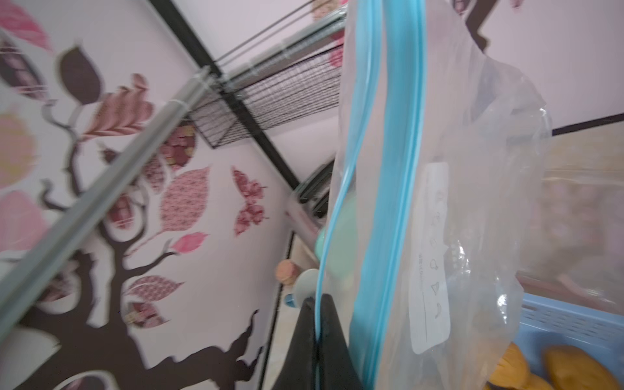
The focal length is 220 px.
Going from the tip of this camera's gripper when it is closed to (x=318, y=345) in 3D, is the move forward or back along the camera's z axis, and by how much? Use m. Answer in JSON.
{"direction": "back", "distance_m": 0.023}

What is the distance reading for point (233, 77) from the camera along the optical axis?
52.2 cm

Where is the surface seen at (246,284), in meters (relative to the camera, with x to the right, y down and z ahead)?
(-0.173, 0.232, 0.554)

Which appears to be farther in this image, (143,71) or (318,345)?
(143,71)

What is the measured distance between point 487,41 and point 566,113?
282mm

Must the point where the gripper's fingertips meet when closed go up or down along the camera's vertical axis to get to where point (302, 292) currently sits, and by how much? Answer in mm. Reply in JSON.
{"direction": "down", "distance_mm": 153}

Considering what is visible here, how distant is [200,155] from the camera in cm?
48.3

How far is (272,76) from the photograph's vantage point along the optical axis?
51.9 cm

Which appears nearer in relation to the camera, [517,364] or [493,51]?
[517,364]

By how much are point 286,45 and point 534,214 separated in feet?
1.974

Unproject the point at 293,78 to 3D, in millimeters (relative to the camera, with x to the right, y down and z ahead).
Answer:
(-52, -244, 525)

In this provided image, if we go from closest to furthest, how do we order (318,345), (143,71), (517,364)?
(318,345), (517,364), (143,71)

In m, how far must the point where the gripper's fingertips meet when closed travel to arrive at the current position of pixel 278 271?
0.419

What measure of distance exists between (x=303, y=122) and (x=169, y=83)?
1.051 feet

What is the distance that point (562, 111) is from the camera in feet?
1.699

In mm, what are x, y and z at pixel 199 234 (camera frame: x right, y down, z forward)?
(-243, 93, 458)

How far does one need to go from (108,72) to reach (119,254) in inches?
10.65

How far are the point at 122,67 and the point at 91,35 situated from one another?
1.90 inches

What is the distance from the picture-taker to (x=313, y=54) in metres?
0.481

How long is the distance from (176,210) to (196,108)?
0.677 ft

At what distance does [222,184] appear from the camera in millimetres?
529

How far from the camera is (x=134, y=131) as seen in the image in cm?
36.9

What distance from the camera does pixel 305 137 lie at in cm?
65.8

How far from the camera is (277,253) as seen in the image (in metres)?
0.683

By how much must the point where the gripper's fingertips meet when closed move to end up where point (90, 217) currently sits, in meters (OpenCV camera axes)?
(-0.298, -0.013, 0.193)

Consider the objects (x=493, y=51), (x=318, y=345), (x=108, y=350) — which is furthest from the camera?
(x=493, y=51)

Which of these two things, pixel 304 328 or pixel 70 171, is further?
pixel 70 171
